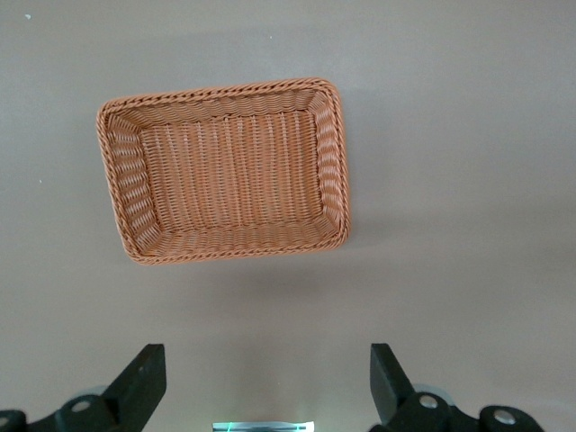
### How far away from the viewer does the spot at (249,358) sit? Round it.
around 25 in

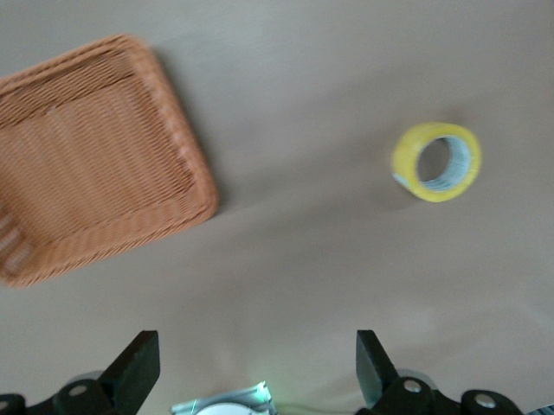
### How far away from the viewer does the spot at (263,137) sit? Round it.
around 19 in

